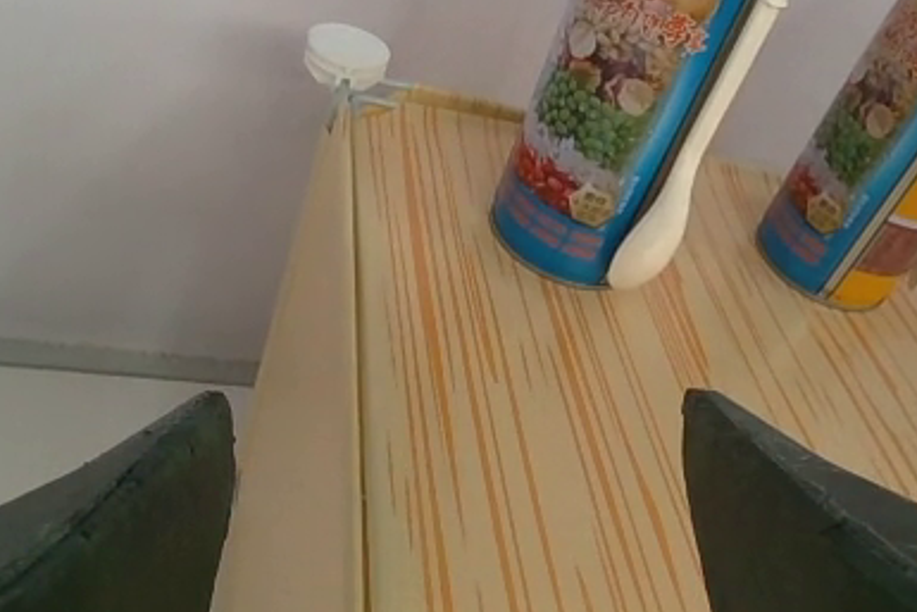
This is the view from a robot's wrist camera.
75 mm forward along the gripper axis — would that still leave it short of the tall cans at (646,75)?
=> Yes
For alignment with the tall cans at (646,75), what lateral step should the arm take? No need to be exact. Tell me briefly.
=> Maybe 59 mm right.
